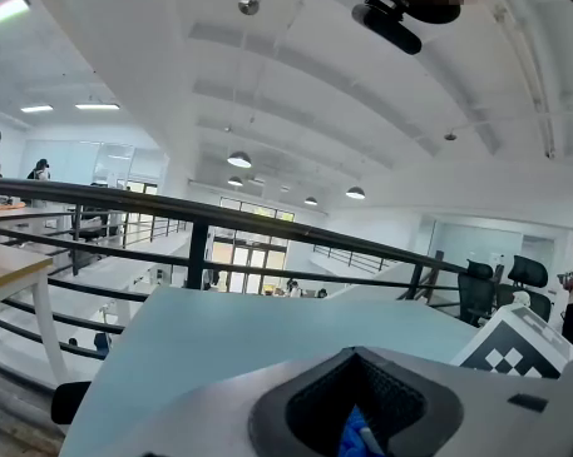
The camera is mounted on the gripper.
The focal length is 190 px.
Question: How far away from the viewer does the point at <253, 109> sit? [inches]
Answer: 160.2 in

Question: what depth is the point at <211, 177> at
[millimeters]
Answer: 6207 mm

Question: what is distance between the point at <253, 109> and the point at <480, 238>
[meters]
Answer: 6.288 m

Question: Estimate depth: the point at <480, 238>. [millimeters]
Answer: 3472 mm

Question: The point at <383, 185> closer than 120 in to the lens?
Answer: No

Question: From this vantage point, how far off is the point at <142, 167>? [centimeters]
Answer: 459.7 cm

